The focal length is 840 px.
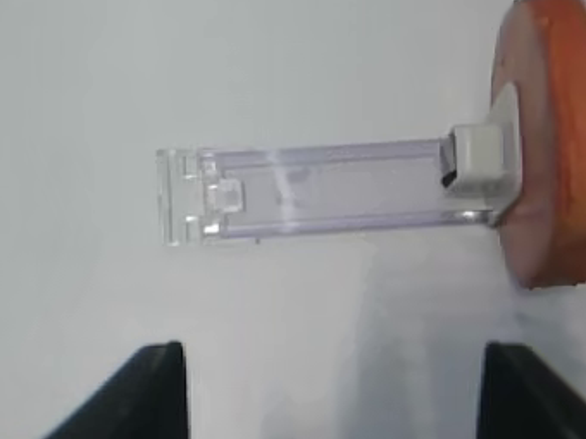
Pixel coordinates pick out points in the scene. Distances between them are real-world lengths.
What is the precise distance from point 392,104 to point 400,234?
52 millimetres

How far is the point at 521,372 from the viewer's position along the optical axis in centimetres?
10.4

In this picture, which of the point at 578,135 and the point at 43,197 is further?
the point at 43,197

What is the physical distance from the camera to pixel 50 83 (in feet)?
1.10

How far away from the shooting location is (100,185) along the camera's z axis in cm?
32.9

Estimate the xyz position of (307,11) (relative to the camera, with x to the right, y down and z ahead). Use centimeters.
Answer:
(0.6, -8.4, 33.8)

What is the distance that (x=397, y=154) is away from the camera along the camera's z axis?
326 millimetres

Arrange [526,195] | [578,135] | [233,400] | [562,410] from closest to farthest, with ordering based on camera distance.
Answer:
[562,410], [578,135], [526,195], [233,400]

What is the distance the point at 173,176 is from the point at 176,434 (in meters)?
0.22

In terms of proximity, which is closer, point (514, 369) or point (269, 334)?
point (514, 369)

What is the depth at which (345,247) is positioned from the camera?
321 millimetres

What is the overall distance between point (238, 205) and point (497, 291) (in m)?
0.10

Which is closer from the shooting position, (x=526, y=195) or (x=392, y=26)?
(x=526, y=195)

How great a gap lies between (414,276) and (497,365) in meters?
0.21

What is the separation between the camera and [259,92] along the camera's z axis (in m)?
0.33

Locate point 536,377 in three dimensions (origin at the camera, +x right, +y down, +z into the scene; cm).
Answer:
(3.0, 1.9, 10.3)

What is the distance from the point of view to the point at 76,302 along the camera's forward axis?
0.32 metres

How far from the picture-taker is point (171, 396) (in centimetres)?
10.9

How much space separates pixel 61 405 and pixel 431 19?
0.20m

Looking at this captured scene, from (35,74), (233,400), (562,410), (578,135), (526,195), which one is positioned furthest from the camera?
(35,74)

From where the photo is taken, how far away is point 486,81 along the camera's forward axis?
0.33 m

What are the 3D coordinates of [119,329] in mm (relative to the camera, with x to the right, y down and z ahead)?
(-64, 41, 319)

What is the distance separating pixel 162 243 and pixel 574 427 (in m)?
0.25
